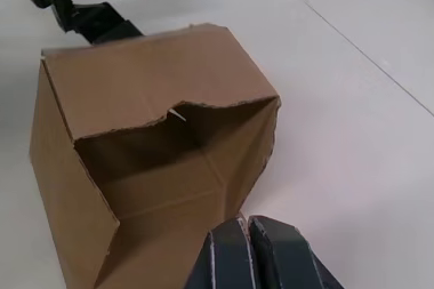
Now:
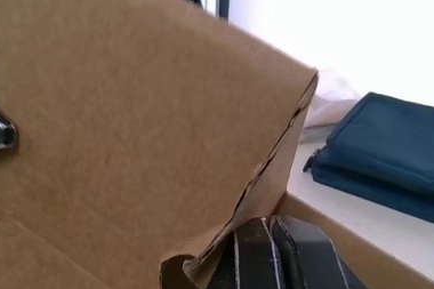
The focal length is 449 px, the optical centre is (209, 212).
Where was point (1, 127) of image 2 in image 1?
moved
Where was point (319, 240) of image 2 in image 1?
on the gripper
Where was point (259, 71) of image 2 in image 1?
moved
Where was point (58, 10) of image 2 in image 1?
out of view
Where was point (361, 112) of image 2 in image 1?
out of view
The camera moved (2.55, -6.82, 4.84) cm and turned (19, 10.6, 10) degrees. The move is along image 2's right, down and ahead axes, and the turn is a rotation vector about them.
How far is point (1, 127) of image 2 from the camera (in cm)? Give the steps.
Match in image 1: it moved, so can't triangulate
Estimated depth: about 10.4 cm
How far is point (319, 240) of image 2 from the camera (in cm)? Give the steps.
Match in image 1: it moves with the camera, so can't triangulate
Estimated depth: about 7.7 cm
